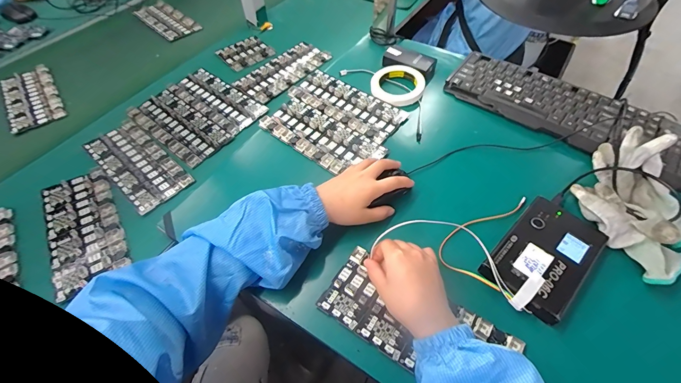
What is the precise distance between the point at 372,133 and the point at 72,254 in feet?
1.661

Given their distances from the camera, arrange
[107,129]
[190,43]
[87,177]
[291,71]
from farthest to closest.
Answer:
[190,43], [291,71], [107,129], [87,177]

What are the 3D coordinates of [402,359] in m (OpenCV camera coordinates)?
(0.069, 0.189, 0.368)

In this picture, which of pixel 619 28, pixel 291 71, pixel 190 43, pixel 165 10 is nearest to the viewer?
pixel 619 28

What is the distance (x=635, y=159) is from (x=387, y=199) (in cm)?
38.5

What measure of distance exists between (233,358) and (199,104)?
1.674 feet

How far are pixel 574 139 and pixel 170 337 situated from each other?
2.159 ft

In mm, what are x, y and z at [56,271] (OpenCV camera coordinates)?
(-409, 116, 471)

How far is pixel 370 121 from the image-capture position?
0.607m

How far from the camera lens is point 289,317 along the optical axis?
40.7 cm

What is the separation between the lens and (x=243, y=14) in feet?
2.792

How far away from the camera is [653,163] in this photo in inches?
19.60

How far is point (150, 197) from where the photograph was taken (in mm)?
545

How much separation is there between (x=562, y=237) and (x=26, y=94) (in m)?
1.056

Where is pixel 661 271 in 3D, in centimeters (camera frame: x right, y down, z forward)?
(39.6, 9.9, 40.3)

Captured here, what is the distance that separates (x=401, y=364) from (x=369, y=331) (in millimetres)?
49

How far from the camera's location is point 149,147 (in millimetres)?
609

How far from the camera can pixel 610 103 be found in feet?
1.930

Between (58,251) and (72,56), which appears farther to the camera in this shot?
(72,56)

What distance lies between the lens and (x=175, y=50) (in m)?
0.828

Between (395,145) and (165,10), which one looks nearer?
(395,145)

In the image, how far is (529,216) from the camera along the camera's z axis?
454 mm

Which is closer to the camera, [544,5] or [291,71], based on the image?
[544,5]
